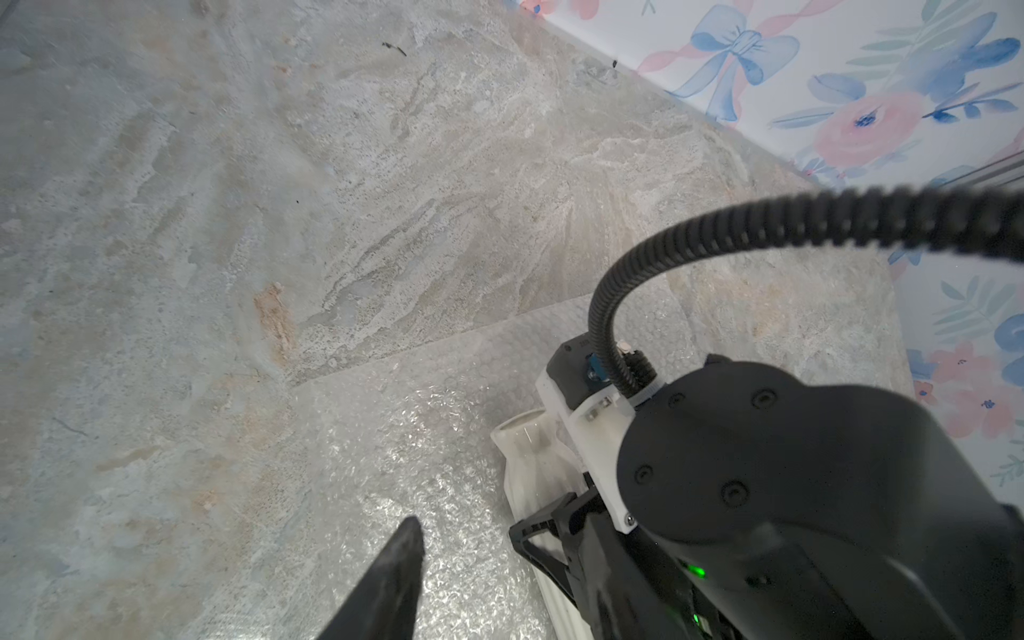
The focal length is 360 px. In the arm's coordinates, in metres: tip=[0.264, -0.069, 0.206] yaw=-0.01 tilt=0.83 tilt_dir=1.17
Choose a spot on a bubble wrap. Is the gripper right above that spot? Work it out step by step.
Bubble wrap: pixel (403, 416)
Going straight down, the gripper lands at: (404, 468)
Gap right in the picture ≈ -0.003 m
Gap up in the picture ≈ 0.035 m
Picture right, in the arm's axes = (cos(yaw), sin(yaw)) = (cos(-0.01), sin(-0.01)) = (1.000, -0.010)
Picture up, in the arm's axes = (-sin(yaw), cos(yaw)) = (0.010, 1.000)
Move = gap right * picture right + gap up * picture up = -0.003 * (1.000, -0.010) + 0.035 * (0.010, 1.000) = (-0.003, 0.035) m
Target = tip + move = (0.264, -0.069) + (-0.003, 0.035) = (0.261, -0.034) m
Length of the move = sqrt((-0.003)^2 + 0.035^2) = 0.035 m
Lined up (within 0.02 m)? 0.035 >= 0.02, so no
